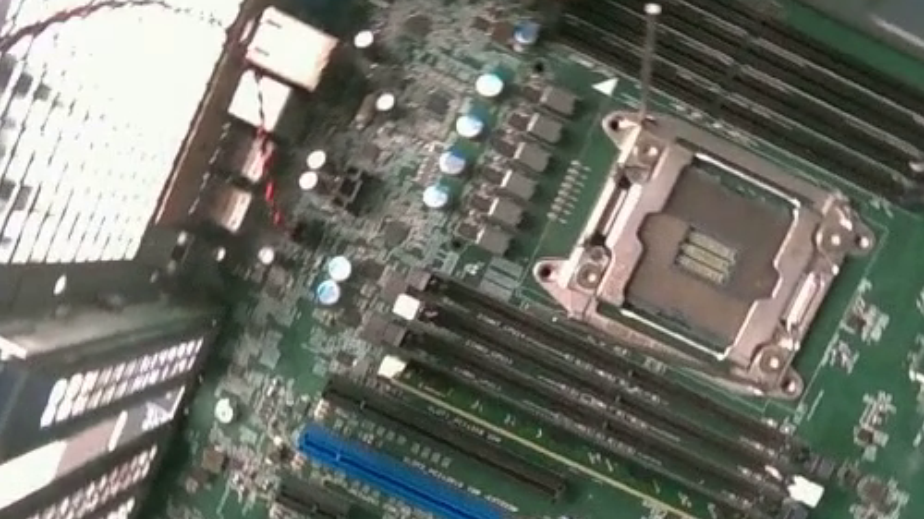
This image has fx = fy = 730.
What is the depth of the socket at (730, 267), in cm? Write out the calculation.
Physical size ≈ 8.5 cm
Endpoints: (595, 204), (817, 309)
Apparent size = √((817 − 595)² + (309 − 204)²) = 246 px
Depth = focal length × physical size / apparent size = 730 × 8.5 / 246 = 25.2 cm
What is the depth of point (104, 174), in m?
0.185
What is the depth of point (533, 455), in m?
0.260
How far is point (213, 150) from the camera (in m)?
0.236
